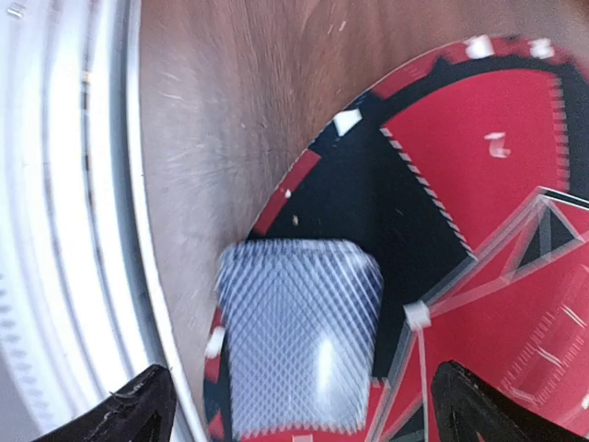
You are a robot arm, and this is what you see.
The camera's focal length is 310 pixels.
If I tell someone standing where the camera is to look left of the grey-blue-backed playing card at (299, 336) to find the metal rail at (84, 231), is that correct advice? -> yes
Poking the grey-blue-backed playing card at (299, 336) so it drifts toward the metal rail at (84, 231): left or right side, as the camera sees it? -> right
